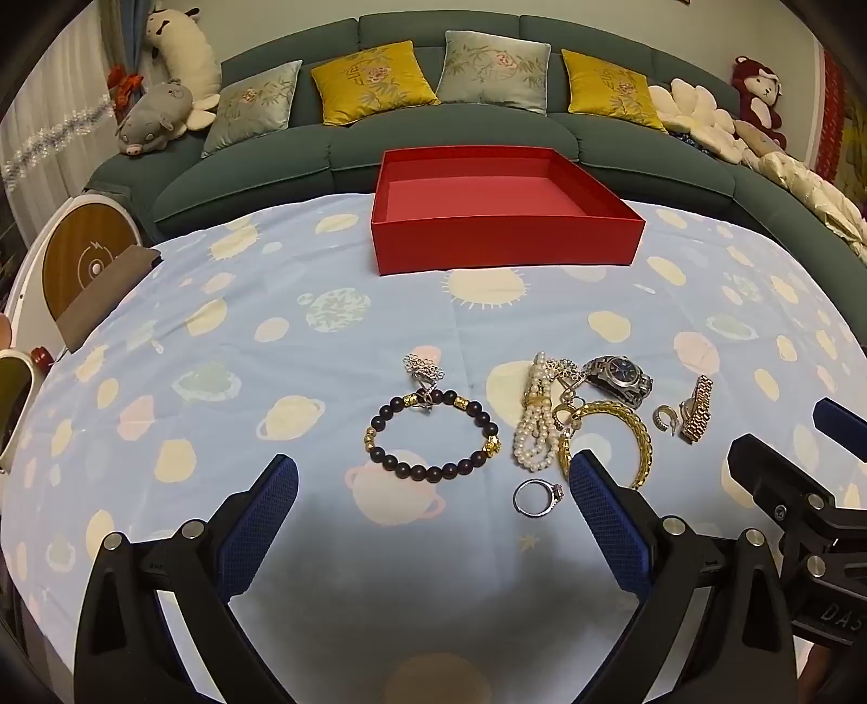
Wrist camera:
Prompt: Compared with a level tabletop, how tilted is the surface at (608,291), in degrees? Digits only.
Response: 0

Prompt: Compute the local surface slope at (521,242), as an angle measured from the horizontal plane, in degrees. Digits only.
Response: 89

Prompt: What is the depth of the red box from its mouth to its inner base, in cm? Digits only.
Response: 4.7

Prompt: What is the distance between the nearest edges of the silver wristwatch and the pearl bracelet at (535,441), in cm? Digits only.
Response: 2.0

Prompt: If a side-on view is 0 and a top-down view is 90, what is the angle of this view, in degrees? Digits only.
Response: 49

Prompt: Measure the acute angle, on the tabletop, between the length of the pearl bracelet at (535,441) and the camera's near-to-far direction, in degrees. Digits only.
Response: 13

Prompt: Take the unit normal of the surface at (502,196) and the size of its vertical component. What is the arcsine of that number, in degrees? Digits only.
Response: 89

